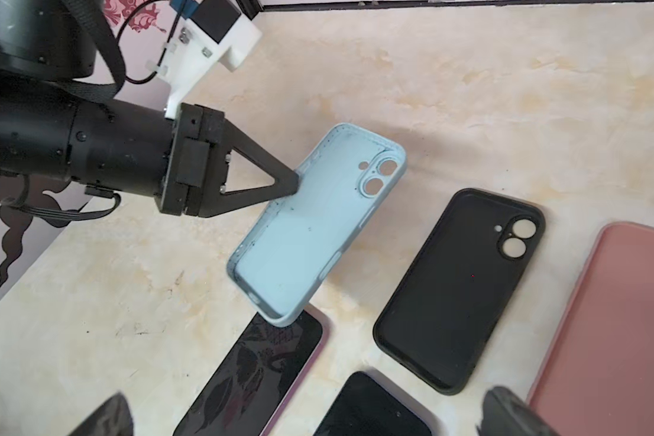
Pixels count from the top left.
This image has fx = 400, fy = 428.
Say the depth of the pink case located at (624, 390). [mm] 230 mm
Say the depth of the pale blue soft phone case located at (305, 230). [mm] 294 mm
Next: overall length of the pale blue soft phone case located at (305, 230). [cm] 15.1 cm
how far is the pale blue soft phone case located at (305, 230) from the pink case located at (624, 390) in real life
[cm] 21.2 cm
